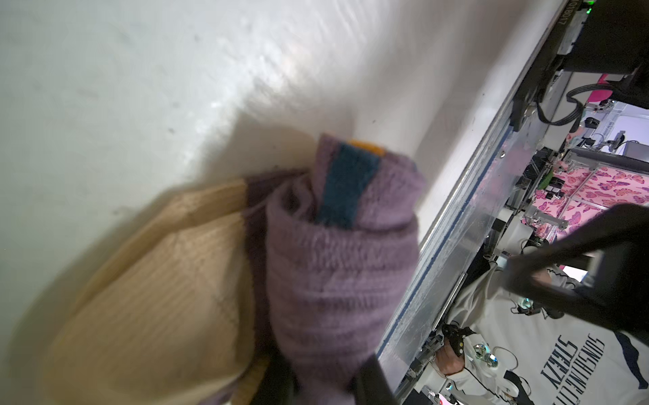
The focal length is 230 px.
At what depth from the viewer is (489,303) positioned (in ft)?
2.483

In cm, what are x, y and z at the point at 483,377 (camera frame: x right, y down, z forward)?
(52.0, 53.5, 73.6)

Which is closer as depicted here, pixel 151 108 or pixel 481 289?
pixel 151 108

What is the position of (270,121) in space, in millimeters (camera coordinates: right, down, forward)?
(-15, -21, 62)

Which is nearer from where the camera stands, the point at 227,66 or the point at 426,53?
the point at 227,66

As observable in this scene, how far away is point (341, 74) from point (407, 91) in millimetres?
42

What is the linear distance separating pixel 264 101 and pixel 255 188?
2.3cm

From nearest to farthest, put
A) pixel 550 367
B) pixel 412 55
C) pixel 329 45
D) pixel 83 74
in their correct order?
pixel 83 74 < pixel 329 45 < pixel 412 55 < pixel 550 367

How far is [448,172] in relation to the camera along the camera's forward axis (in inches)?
7.51

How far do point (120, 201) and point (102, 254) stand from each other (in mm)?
12

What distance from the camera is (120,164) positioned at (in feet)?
0.144

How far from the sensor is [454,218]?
0.873 feet

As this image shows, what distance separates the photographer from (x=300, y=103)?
0.216 ft

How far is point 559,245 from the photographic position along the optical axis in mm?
121

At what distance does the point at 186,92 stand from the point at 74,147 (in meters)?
0.020

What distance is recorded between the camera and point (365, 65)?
76mm

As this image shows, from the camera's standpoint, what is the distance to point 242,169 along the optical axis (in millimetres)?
63
